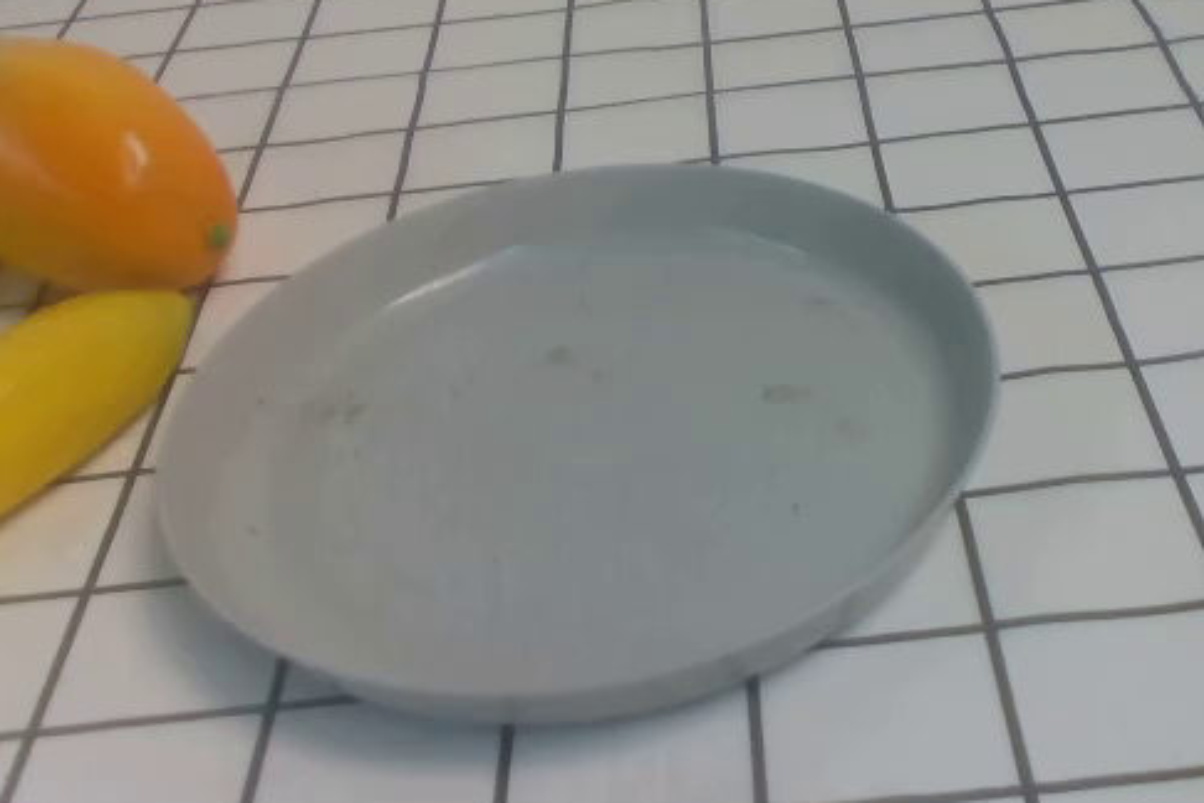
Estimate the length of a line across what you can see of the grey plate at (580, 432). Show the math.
Physical size ≈ 19.0 cm
Opposite edges: (157, 507), (996, 387)
Apparent size = √((996 − 157)² + (507 − 387)²) = 848 px
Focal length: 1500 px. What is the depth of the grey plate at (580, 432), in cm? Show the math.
Distance = focal length × physical size ÷ apparent size = 1500 × 19.0 ÷ 848 = 33.6 cm
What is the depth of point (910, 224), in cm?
41.9
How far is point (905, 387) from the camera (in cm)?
36.1
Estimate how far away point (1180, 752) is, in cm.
28.2
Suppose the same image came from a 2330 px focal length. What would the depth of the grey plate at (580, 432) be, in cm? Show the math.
Distance = focal length × physical size ÷ apparent size = 2330 × 19.0 ÷ 848 = 52.2 cm
